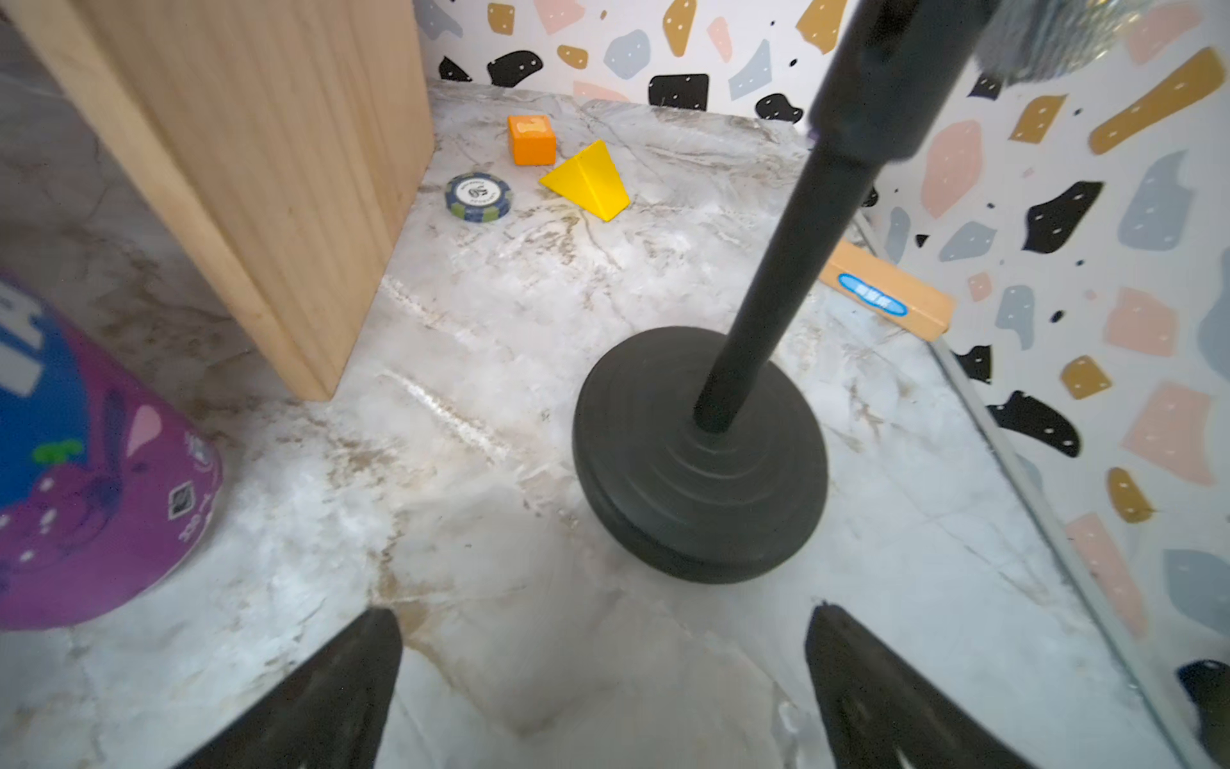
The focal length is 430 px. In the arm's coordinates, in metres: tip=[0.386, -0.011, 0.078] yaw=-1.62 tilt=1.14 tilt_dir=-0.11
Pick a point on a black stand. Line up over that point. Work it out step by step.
Black stand: at (702, 466)
Going straight down, the gripper lands at: (585, 669)
Error right in the image: about 0.042 m
Error up in the image: about 0.062 m
Image right, in the arm's axes = (cos(yaw), sin(yaw)) = (cos(-1.62), sin(-1.62)) = (-0.049, -0.999)
Image up, in the arm's axes = (-sin(yaw), cos(yaw)) = (0.999, -0.049)
Move = error right * image right + error up * image up = 0.042 * (-0.049, -0.999) + 0.062 * (0.999, -0.049) = (0.060, -0.045) m
Goal = tip + move = (0.386, -0.011) + (0.060, -0.045) = (0.446, -0.056) m
Length of the move = sqrt(0.060^2 + (-0.045)^2) = 0.075 m
Lined up before the move (within 0.02 m)? 0.075 >= 0.02, so no
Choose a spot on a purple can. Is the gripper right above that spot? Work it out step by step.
Purple can: at (109, 468)
Going straight down, the gripper lands at: (585, 669)
Error right in the image: about -0.131 m
Error up in the image: about 0.033 m
Image right, in the arm's axes = (cos(yaw), sin(yaw)) = (cos(-1.62), sin(-1.62)) = (-0.049, -0.999)
Image up, in the arm's axes = (-sin(yaw), cos(yaw)) = (0.999, -0.049)
Move = error right * image right + error up * image up = -0.131 * (-0.049, -0.999) + 0.033 * (0.999, -0.049) = (0.039, 0.129) m
Goal = tip + move = (0.386, -0.011) + (0.039, 0.129) = (0.425, 0.118) m
Length of the move = sqrt(0.039^2 + 0.129^2) = 0.135 m
Lined up (within 0.02 m)? 0.135 >= 0.02, so no
